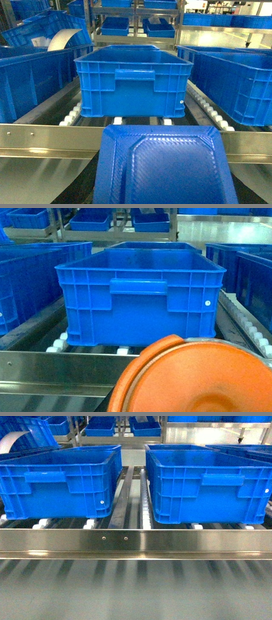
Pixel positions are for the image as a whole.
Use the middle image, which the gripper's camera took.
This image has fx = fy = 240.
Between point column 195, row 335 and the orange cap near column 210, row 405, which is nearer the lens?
The orange cap near column 210, row 405
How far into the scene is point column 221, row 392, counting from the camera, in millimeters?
Approximately 68 mm
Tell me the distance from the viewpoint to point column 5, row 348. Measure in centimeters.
Approximately 46.8 cm
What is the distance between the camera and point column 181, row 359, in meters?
Approximately 0.072 m
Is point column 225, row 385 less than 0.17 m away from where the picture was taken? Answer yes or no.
Yes
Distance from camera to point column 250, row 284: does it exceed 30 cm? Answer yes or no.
Yes
